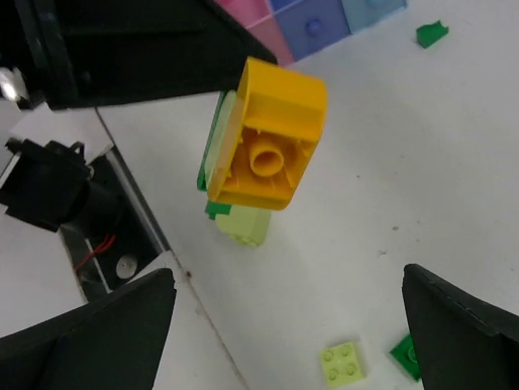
With +z pointing forward from the camera, does the yellow plastic brick at (x=278, y=115) have the lesser z coordinate compared with the small green lego at (x=341, y=365)?

yes

Scanning upward from the bottom edge of the image, which of the yellow plastic brick at (x=278, y=115) or the small green lego at (x=341, y=365) do you hit first?

the small green lego

If the rule is 'grab the yellow plastic brick at (x=278, y=115) unless it is closer to the camera than the small green lego at (x=341, y=365)', should the yellow plastic brick at (x=278, y=115) be grabbed?

no

